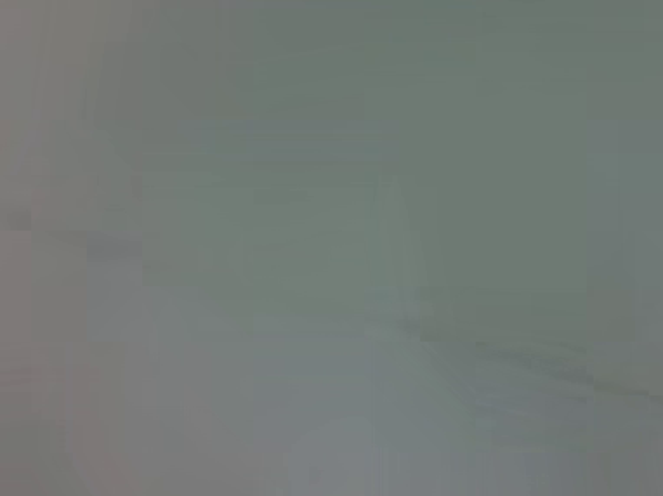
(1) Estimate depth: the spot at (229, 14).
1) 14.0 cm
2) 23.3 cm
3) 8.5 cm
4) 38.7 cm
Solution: 4) 38.7 cm
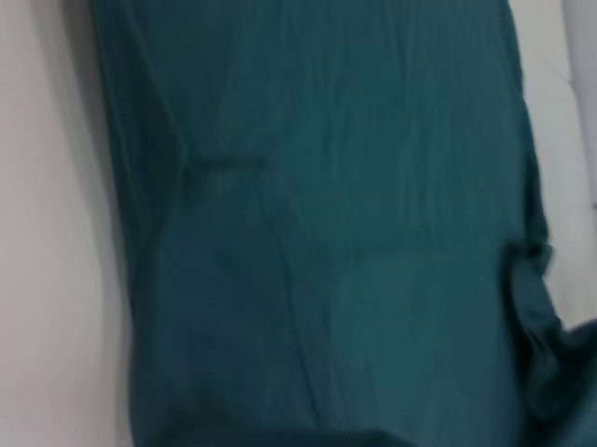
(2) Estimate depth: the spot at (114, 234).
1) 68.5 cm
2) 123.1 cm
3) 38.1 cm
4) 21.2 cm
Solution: 4) 21.2 cm
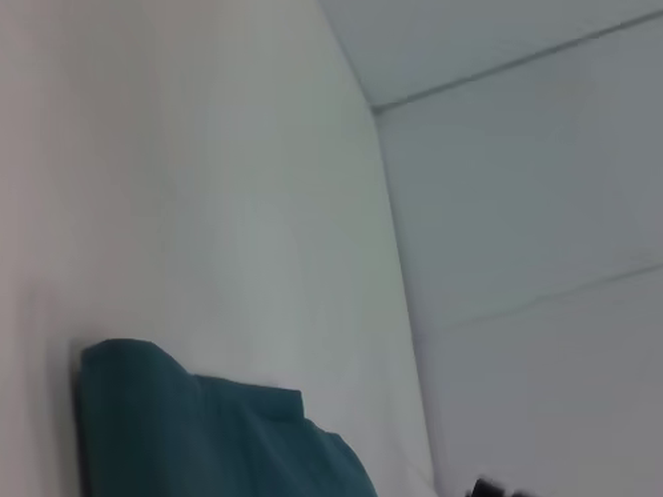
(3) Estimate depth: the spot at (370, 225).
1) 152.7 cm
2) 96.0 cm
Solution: 2) 96.0 cm
